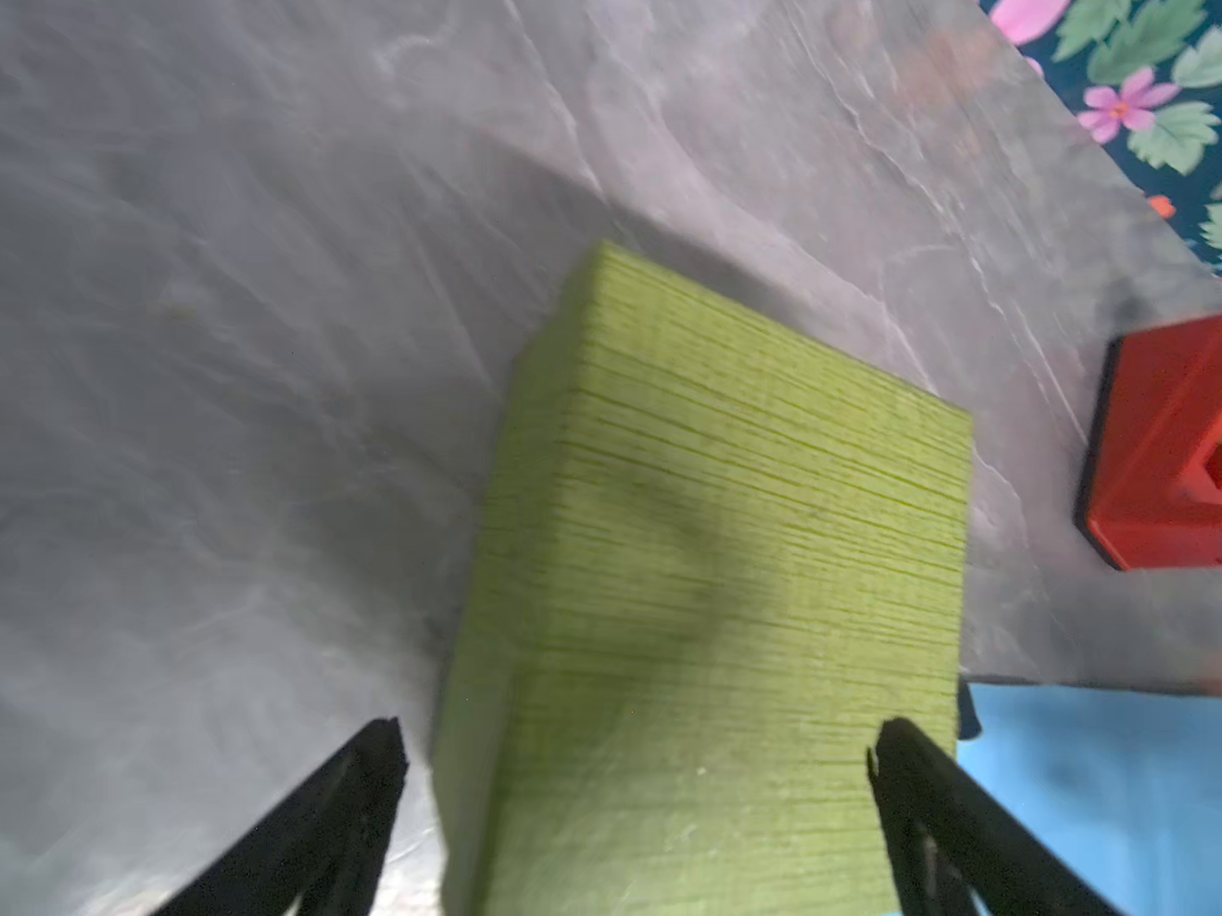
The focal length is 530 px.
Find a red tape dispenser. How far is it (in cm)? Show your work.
Location: (1190, 400)
Edge pixels: (1159, 567), (1209, 317)
Size in pixels = sqrt((1209 - 1159)**2 + (567 - 317)**2) = 255 px
Actual size ~ 15.9 cm
Distance from the camera = focal length * actual size / size in pixels = 530 * 15.9 / 255 = 33.0 cm
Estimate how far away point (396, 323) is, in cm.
16.5
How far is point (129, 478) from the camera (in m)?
0.132
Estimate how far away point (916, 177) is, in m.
0.299
